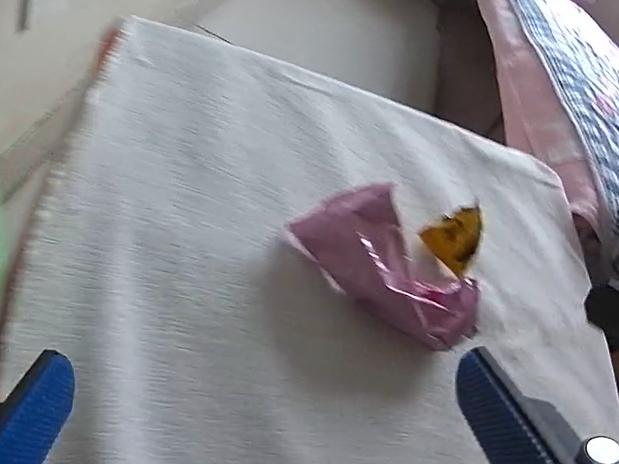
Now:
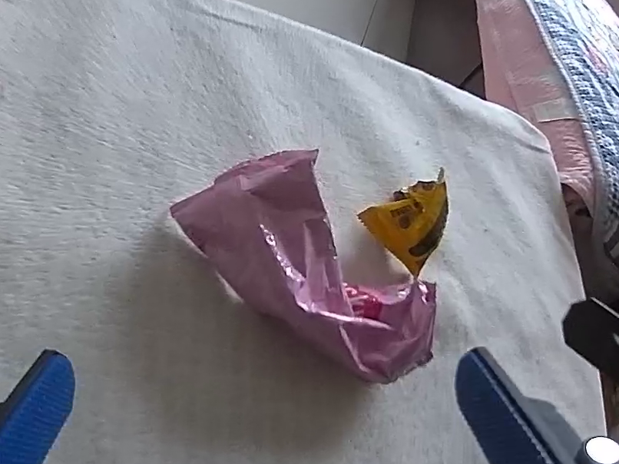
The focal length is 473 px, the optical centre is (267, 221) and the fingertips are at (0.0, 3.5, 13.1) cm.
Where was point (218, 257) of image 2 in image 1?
[325, 259]
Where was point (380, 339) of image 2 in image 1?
[441, 317]
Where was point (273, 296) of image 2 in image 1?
[369, 283]
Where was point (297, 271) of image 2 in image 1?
[385, 266]
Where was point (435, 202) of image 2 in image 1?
[474, 222]
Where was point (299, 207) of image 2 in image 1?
[384, 221]
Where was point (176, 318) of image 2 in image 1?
[296, 301]
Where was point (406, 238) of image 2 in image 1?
[453, 248]
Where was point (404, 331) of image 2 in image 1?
[457, 312]
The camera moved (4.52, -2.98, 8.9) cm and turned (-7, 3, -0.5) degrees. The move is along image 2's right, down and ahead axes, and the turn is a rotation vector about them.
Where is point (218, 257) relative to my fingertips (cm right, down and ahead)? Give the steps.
Match in image 1: (325, 259)
Lens distortion: small
Without the rotation = (325, 259) rotated by (7, -3, 0.5) degrees = (300, 201)
Disparity in x = 300 − 218 = 82 px
Pixels from centre = 300 − 267 = 33 px
Depth = (focal length × move right − pixels from centre × move ahead) / disparity = (473 × 4.52 − 33 × 8.9) / 82 = (2137.96 − 293.7) / 82 = 1844.26 / 82 = 22.5 cm
Right of the camera = (x − centre x) × depth / focal length = (218 − 267) × 22.5 / 473 = -2.3 cm
Down from the camera = (y − centre y) × depth / focal length = (257 − 221) × 22.5 / 473 = 1.7 cm
Offset = (right, down, depth) − fingertips = (-2.3, 1.7, 22.5) − (0.0, 3.5, 13.1) = (-2.3, -1.8, 9.4) cm
Between the fingers? no
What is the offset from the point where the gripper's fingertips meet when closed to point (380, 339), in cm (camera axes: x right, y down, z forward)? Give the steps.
Match in image 1: (441, 317)
Lens distortion: noticeable, but triangulation still works here
Without the rotation = (441, 317) rotated by (7, -3, 0.5) degrees = (410, 258)
Disparity in y = 258 − 339 = -81 px
Pixels from centre = 258 − 221 = 37 px
Depth = (focal length × move down − pixels from centre × move ahead) / disparity = (473 × (-2.98) − 37 × 8.9) / (-81) = (-1409.54 − 329.3) / (-81) = -1738.84 / (-81) = 21.5 cm
Right of the camera ≈ 5.4 cm
Down from the camera ≈ 5.6 cm
Offset = (right, down, depth) − fingertips = (5.4, 5.6, 21.5) − (0.0, 3.5, 13.1) = (5.4, 2.1, 8.4) cm
Between the fingers? no
